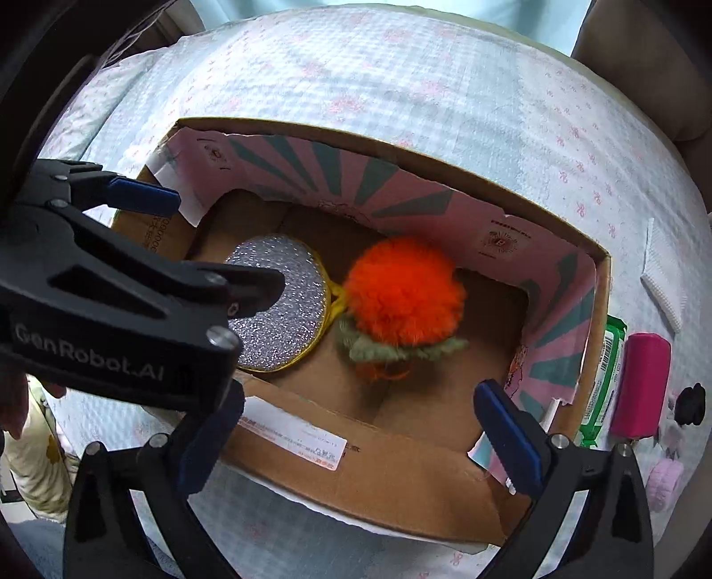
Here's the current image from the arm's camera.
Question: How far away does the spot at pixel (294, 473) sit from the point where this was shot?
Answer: 10.6 cm

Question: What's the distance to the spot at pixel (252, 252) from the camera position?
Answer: 20.9 cm

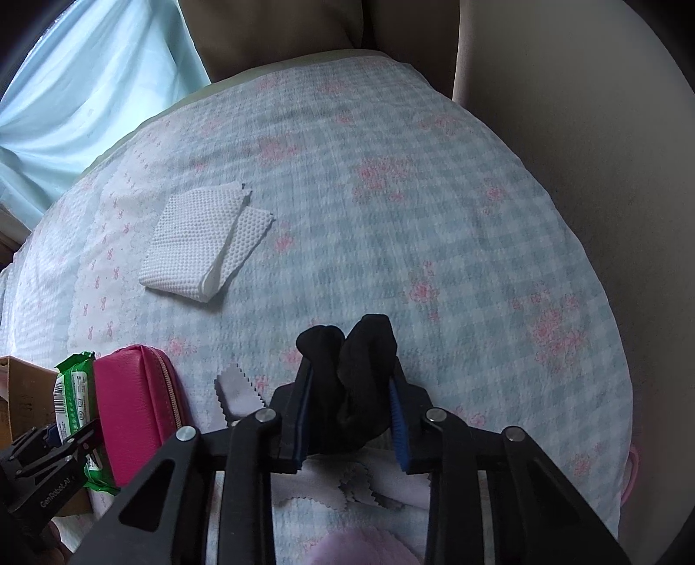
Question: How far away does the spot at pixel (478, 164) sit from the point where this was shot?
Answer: 18.4 cm

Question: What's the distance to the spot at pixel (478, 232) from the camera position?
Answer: 16.3 cm

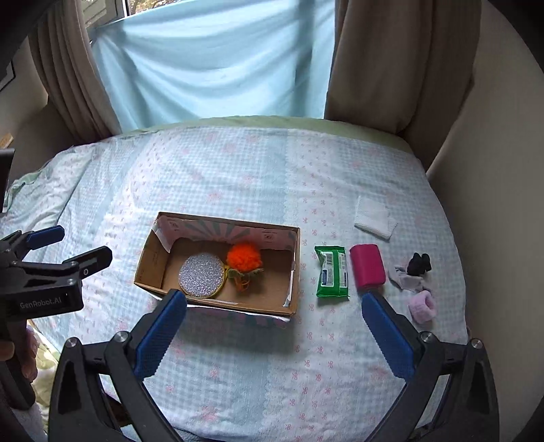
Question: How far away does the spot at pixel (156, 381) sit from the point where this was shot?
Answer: 32.0 cm

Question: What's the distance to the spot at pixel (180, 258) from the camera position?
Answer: 46.7 cm

